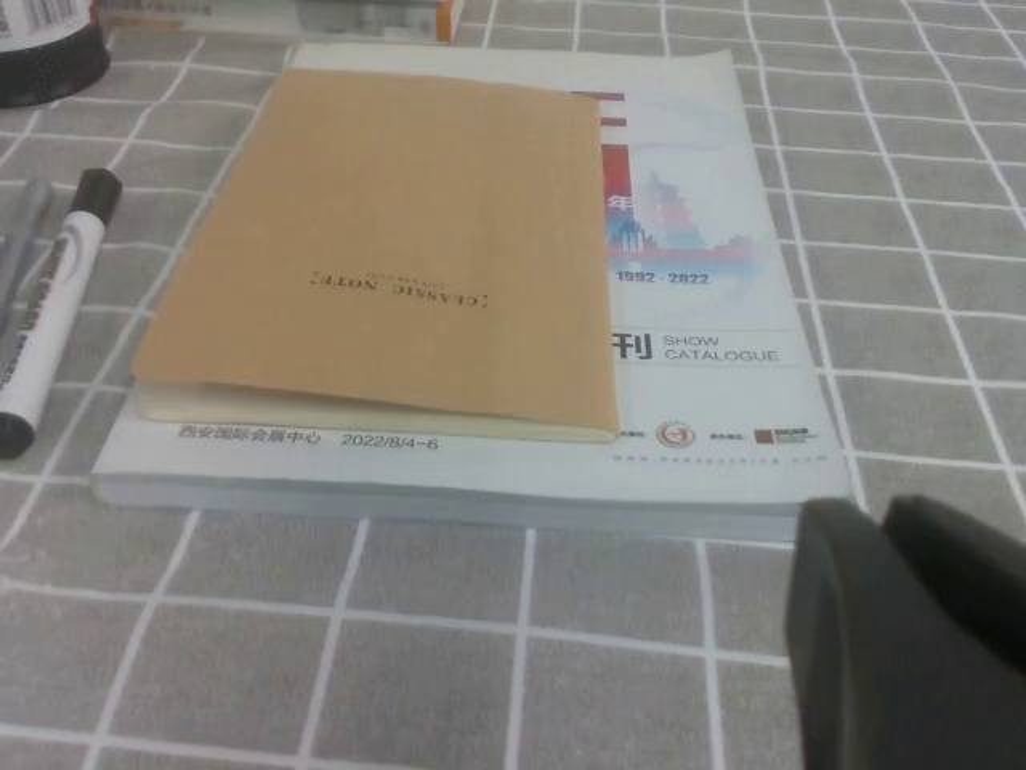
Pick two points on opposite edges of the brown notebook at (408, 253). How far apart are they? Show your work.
Physical size: about 14.4 cm
Edges: (192, 243), (605, 263)
Size in the image = sqrt((605 - 192)^2 + (263 - 243)^2) = 413 px
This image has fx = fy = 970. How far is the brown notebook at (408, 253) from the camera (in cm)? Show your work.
Depth = focal length * physical size / size in the image = 970 * 14.4 / 413 = 33.8 cm
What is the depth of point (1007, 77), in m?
0.527
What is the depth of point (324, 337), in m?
0.303
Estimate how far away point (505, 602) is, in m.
0.262
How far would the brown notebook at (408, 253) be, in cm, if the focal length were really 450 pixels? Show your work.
Depth = focal length * physical size / size in the image = 450 * 14.4 / 413 = 15.7 cm
